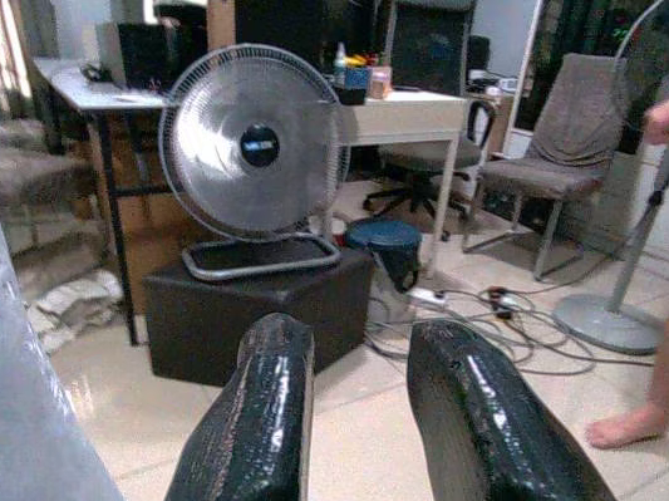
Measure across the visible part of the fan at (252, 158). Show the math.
Actual size: about 40.0 cm
Endpoints: (165, 171), (344, 146)
Apparent size = sqrt((344 - 165)^2 + (171 - 146)^2) = 181 px
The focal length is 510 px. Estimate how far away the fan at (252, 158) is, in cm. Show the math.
Distance = focal length * actual size / apparent size = 510 * 40.0 / 181 = 112.7 cm
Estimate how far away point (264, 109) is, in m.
1.108
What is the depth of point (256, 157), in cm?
109.9
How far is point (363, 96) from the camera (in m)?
1.295
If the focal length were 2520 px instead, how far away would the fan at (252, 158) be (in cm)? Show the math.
Distance = focal length * actual size / apparent size = 2520 * 40.0 / 181 = 556.9 cm
